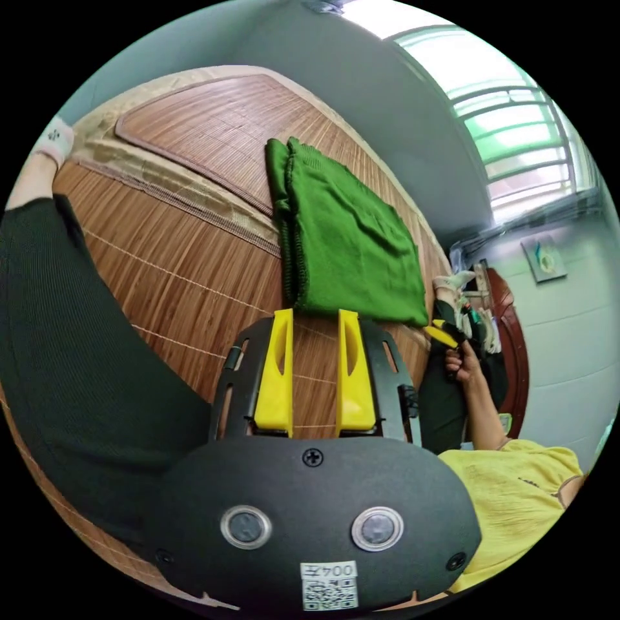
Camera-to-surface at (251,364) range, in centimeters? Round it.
8 cm
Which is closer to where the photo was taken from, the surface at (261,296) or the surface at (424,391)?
the surface at (261,296)
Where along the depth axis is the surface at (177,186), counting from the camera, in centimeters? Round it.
15 cm
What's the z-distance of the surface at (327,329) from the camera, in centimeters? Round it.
26 cm
